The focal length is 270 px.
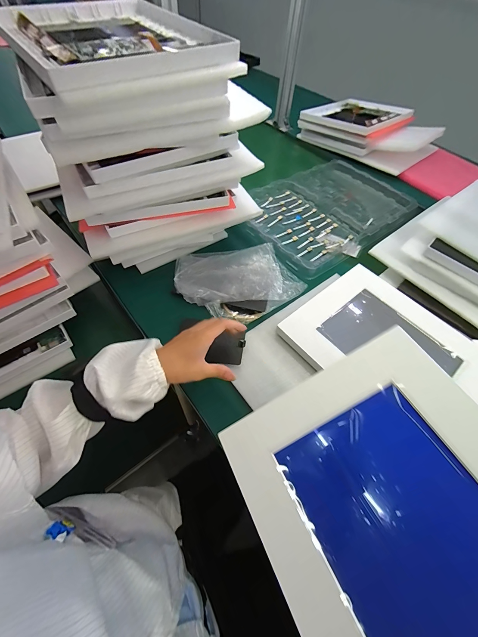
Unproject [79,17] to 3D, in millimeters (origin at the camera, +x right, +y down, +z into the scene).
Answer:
(-261, -493, 437)

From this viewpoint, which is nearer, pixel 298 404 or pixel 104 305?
pixel 298 404

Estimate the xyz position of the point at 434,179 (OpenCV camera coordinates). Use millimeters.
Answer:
(600, -428, 820)

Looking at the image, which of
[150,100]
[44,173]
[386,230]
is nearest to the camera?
[150,100]

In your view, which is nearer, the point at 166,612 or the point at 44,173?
the point at 166,612

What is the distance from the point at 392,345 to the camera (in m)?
0.302

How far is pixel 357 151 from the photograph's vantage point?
0.845 metres

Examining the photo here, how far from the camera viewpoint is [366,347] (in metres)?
0.310

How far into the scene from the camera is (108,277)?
1.803ft

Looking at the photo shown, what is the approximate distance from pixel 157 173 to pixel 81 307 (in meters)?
0.290

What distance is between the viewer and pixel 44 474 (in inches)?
12.09

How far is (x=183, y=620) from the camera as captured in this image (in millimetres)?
314

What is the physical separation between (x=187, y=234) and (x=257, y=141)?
813 millimetres

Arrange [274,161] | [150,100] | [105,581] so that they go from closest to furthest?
[105,581] < [150,100] < [274,161]

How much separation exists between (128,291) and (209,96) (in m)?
0.357

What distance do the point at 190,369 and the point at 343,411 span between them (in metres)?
0.191

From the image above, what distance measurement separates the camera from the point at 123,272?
56.4cm

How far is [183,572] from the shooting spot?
36.9cm

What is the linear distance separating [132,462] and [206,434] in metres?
0.283

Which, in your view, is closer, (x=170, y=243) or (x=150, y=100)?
(x=150, y=100)

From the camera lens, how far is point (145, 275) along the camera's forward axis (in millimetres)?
569

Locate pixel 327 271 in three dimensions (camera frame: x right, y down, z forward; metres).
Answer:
(0.196, -0.103, 0.589)

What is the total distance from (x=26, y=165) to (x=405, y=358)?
3.638 feet
